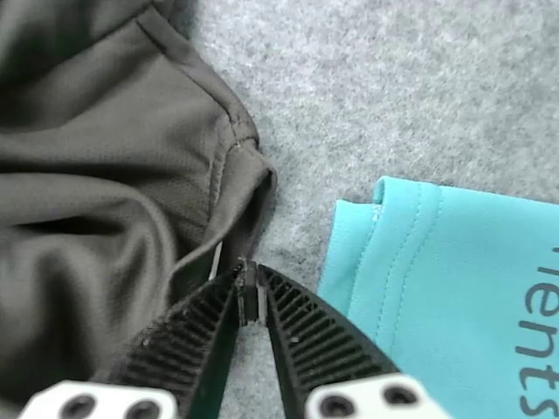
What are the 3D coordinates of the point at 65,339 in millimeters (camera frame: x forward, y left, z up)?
(124, 64, -42)

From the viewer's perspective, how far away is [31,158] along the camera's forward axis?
127 millimetres

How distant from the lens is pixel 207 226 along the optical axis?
13.1 centimetres

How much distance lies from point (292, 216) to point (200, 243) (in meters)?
0.033

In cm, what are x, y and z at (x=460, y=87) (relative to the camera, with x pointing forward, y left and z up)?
(13.7, -6.5, 4.0)

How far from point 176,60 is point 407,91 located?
0.079 m

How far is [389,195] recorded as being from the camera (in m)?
0.122

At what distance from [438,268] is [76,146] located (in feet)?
0.402

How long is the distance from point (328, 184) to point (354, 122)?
0.076 ft

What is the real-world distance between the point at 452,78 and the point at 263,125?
0.219 feet

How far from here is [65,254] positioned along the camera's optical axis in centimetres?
12.3

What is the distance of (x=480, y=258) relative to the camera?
0.128 meters

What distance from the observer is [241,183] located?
0.399 feet

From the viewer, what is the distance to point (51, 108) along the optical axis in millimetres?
130

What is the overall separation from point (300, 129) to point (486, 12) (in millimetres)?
75

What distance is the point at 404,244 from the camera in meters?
0.127

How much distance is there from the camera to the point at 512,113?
136 mm

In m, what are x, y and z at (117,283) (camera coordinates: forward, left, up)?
(0.123, 0.047, -0.024)
